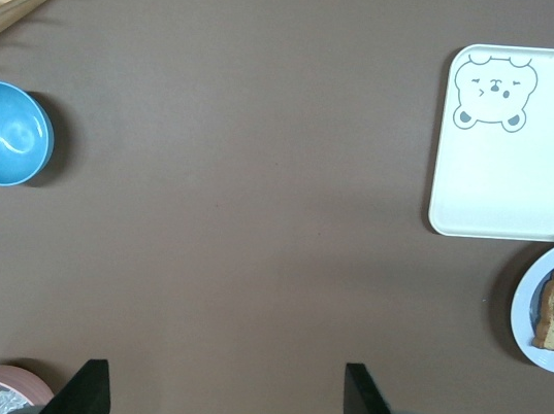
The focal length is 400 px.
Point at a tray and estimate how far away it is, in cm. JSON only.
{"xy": [508, 165], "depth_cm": 57.7}
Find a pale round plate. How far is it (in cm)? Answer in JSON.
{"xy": [525, 304], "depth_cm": 59.2}
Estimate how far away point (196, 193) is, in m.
0.59
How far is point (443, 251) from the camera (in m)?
0.60
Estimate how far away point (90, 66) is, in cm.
55.6
